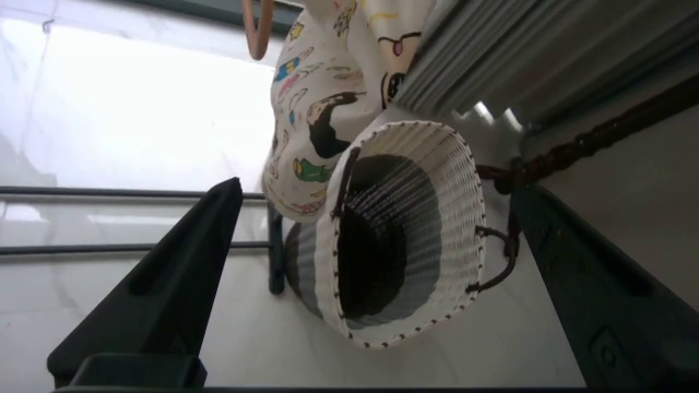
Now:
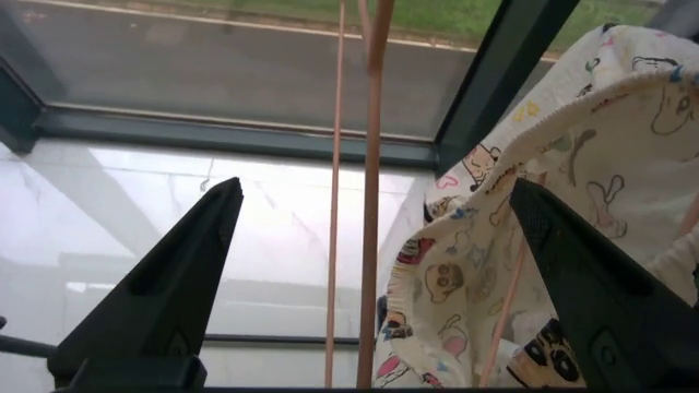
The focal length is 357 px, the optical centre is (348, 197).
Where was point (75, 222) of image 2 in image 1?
out of view
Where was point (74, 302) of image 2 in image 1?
out of view
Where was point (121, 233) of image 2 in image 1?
out of view
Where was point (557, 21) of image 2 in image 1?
out of view
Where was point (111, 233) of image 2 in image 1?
out of view
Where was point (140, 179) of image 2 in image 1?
out of view
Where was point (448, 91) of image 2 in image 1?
out of view
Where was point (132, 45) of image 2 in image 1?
out of view
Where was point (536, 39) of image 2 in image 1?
out of view
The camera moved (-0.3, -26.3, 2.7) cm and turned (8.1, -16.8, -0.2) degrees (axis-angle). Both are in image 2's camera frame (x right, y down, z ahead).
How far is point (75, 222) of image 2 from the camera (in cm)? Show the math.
In image 1: out of view, so can't triangulate
Estimated depth: about 105.1 cm
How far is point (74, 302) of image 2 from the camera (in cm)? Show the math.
In image 1: out of view, so can't triangulate
Estimated depth: about 96.8 cm
